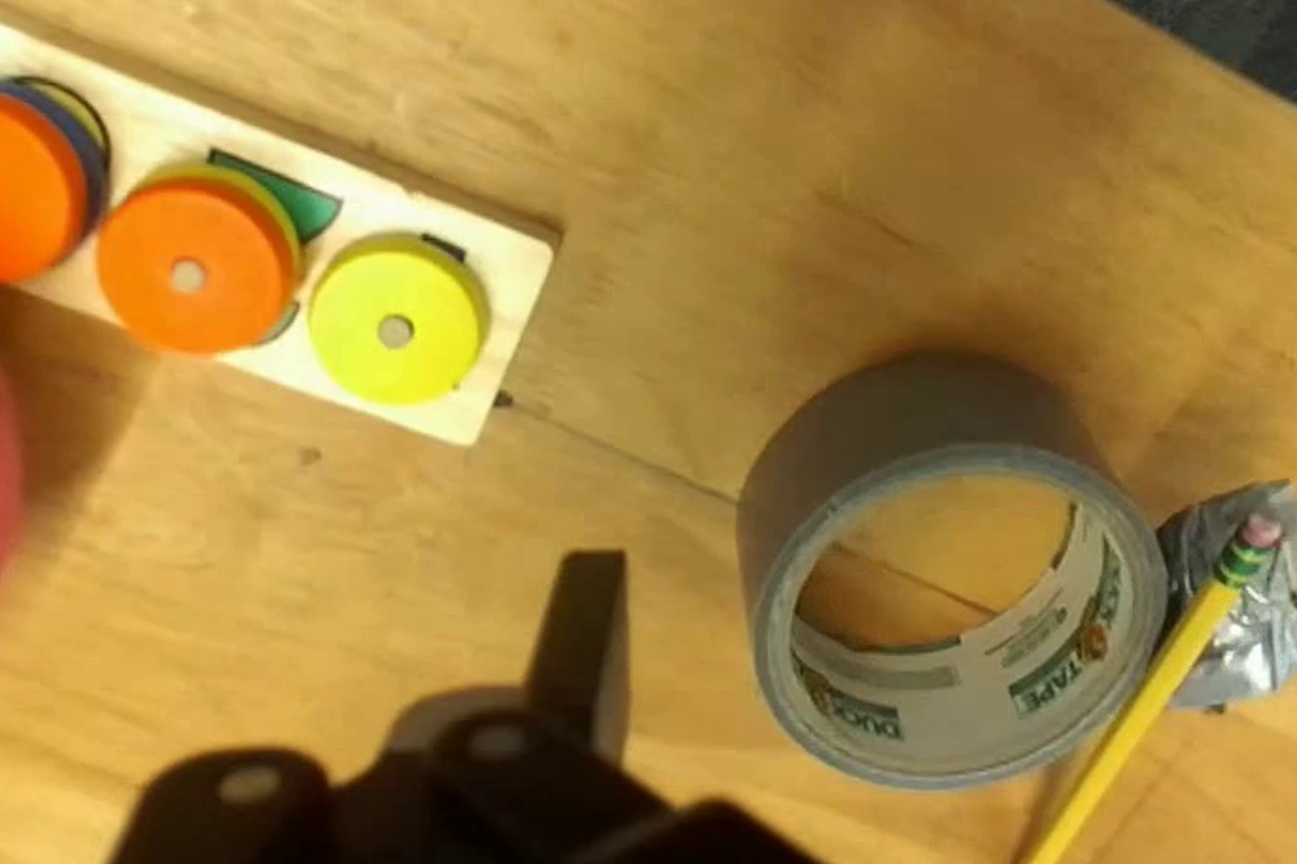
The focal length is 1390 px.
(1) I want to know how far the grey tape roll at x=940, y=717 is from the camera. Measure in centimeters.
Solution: Around 34.1 centimeters.
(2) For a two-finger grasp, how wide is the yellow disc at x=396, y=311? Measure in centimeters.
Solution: Around 3.6 centimeters.
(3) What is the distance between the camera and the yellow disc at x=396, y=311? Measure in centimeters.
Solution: Around 29.3 centimeters.
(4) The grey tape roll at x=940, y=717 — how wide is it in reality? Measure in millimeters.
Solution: Around 90 millimeters.
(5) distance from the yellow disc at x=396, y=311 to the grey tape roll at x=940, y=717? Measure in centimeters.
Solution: Around 16.3 centimeters.
